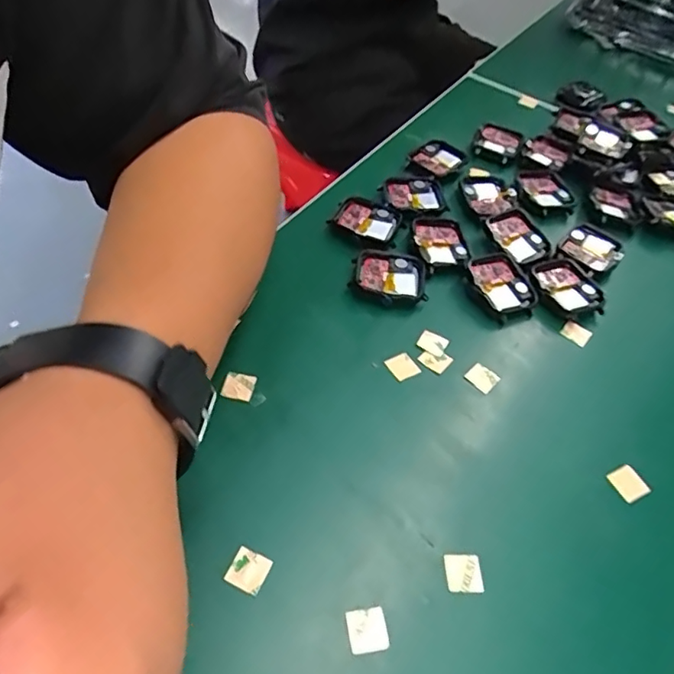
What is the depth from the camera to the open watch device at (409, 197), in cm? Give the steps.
Opposite edges: (383, 195), (442, 197)
True size across the view ≈ 4.3 cm
Size in pixels = sqrt((442 - 383)^2 + (197 - 195)^2) = 59 px
Focal length ≈ 550 px
Depth = focal length * true size / size in pixels = 550 * 4.3 / 59 = 40.1 cm
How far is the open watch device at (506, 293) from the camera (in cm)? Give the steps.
Opposite edges: (475, 258), (529, 316)
True size across the view ≈ 5.0 cm
Size in pixels = sqrt((529 - 475)^2 + (316 - 258)^2) = 79 px
Depth = focal length * true size / size in pixels = 550 * 5.0 / 79 = 34.8 cm
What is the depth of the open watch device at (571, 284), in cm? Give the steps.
Opposite edges: (543, 261), (601, 314)
True size across the view ≈ 5.1 cm
Size in pixels = sqrt((601 - 543)^2 + (314 - 261)^2) = 79 px
Depth = focal length * true size / size in pixels = 550 * 5.1 / 79 = 35.5 cm
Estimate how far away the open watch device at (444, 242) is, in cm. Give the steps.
Opposite edges: (412, 241), (465, 242)
True size across the view ≈ 3.5 cm
Size in pixels = sqrt((465 - 412)^2 + (242 - 241)^2) = 53 px
Depth = focal length * true size / size in pixels = 550 * 3.5 / 53 = 36.3 cm
